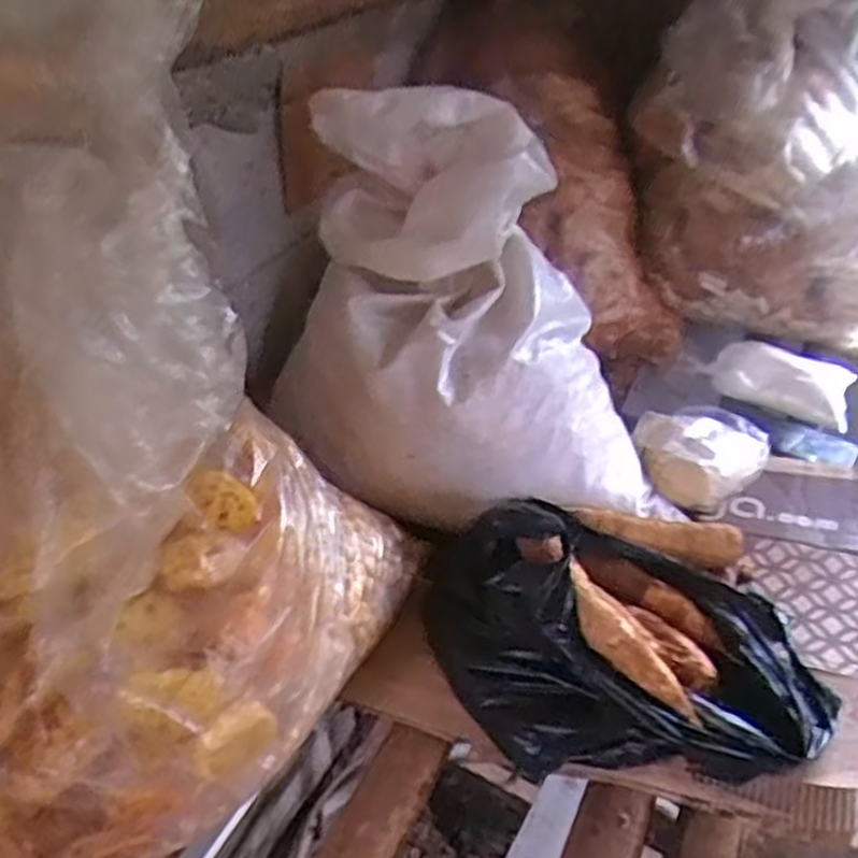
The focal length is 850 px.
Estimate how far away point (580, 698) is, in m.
0.671
